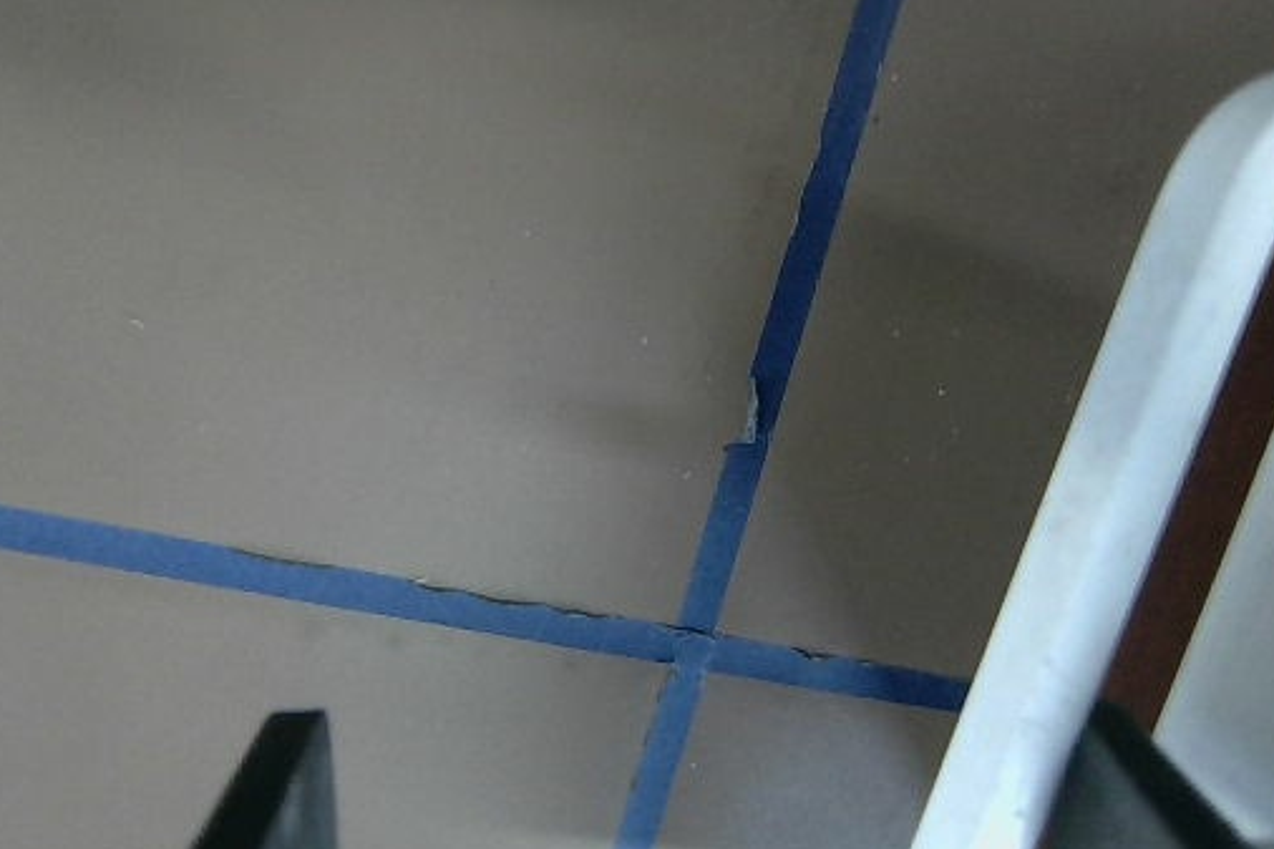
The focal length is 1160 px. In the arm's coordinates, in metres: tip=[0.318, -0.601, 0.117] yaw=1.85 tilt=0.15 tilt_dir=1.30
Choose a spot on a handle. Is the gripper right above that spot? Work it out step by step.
Handle: at (1141, 452)
Going straight down, the gripper lands at: (578, 462)
Gap right in the picture ≈ 0.055 m
Gap up in the picture ≈ 0.042 m
Picture right, in the arm's axes = (cos(yaw), sin(yaw)) = (cos(1.85), sin(1.85)) = (-0.276, 0.961)
Picture up, in the arm's axes = (-sin(yaw), cos(yaw)) = (-0.961, -0.276)
Move = gap right × picture right + gap up × picture up = 0.055 × (-0.276, 0.961) + 0.042 × (-0.961, -0.276) = (-0.056, 0.041) m
Target = tip + move = (0.318, -0.601) + (-0.056, 0.041) = (0.262, -0.560) m
Length of the move = √((-0.056)² + 0.041²) = 0.069 m
Lined up (within 0.02 m)? 0.069 ≥ 0.02, so no
